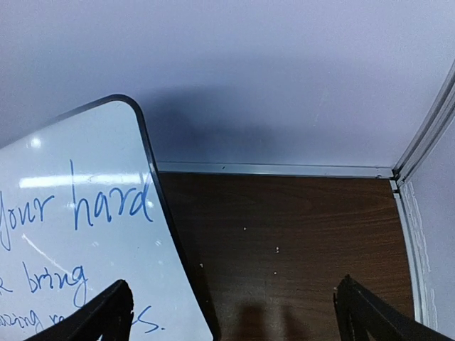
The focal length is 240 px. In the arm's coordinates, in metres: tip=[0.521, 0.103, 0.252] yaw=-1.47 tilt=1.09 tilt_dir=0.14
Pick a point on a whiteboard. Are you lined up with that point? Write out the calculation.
Whiteboard: pixel (84, 224)
Going straight down, the gripper lands at: (249, 320)
Error right in the picture ~ -0.150 m
Error up in the picture ~ 0.069 m
Picture right, in the arm's axes = (cos(yaw), sin(yaw)) = (cos(-1.47), sin(-1.47)) = (0.101, -0.995)
Picture up, in the arm's axes = (-sin(yaw), cos(yaw)) = (0.995, 0.101)
Move = error right * picture right + error up * picture up = -0.150 * (0.101, -0.995) + 0.069 * (0.995, 0.101) = (0.054, 0.156) m
Goal = tip + move = (0.521, 0.103) + (0.054, 0.156) = (0.575, 0.259) m
Length of the move = sqrt(0.054**2 + 0.156**2) = 0.165 m
Lined up (within 0.02 m)? 0.165 >= 0.02, so no
